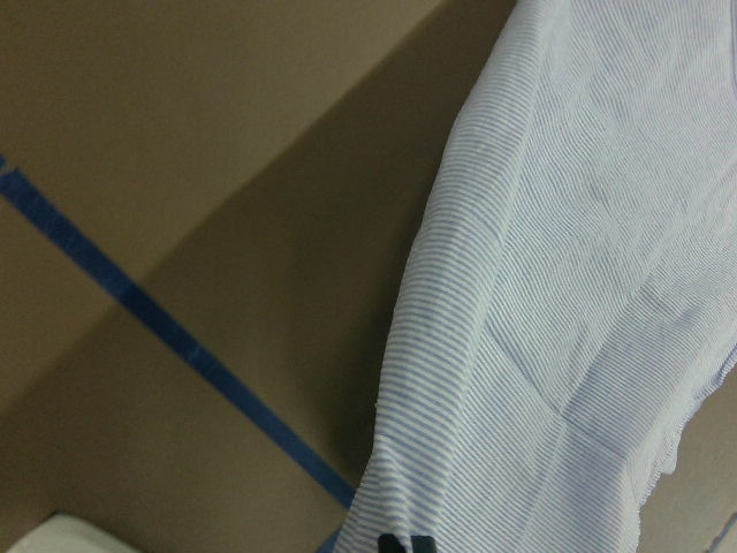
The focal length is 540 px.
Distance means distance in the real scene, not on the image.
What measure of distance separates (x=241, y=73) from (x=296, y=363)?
4.95 inches

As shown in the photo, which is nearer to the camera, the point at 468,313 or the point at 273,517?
the point at 468,313

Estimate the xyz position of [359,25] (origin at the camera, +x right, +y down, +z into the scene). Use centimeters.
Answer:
(-0.4, -10.9, 23.1)

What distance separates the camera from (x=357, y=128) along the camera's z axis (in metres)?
0.238

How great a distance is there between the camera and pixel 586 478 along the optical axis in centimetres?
25.7

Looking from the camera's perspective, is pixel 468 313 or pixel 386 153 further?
pixel 386 153

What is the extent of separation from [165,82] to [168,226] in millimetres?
55

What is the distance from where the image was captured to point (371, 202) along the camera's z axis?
0.245 metres

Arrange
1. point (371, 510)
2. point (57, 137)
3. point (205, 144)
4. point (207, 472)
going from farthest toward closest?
1. point (207, 472)
2. point (205, 144)
3. point (57, 137)
4. point (371, 510)

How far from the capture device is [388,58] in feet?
0.781

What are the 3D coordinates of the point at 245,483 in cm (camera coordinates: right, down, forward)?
(-5.6, 9.2, 24.2)

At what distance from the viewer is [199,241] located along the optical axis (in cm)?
21.6

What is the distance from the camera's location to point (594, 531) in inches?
10.04

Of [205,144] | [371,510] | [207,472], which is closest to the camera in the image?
[371,510]

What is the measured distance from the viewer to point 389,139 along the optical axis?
245 mm

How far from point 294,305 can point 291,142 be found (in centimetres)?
7.1

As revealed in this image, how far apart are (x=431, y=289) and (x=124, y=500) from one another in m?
0.154

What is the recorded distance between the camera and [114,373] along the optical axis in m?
0.210

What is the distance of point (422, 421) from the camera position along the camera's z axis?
0.176m

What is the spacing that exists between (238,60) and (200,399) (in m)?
0.140

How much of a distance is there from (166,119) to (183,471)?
146 mm

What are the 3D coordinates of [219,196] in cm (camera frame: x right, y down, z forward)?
(-6.1, -3.4, 21.7)
